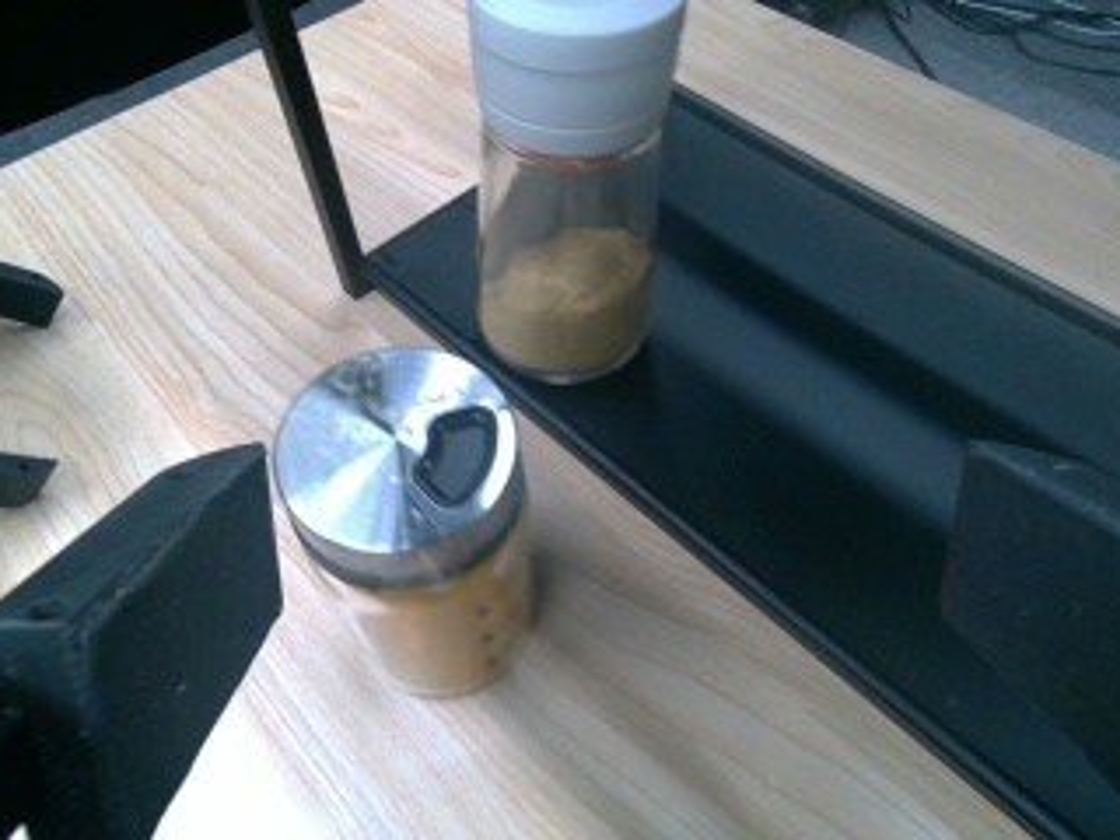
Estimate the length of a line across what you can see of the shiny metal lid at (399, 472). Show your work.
Real size ≈ 5.2 cm
Edges: (399, 351), (399, 586)
Size in the image = 586 - 351 = 235 px
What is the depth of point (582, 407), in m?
0.28
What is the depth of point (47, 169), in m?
0.37
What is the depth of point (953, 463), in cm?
26.4
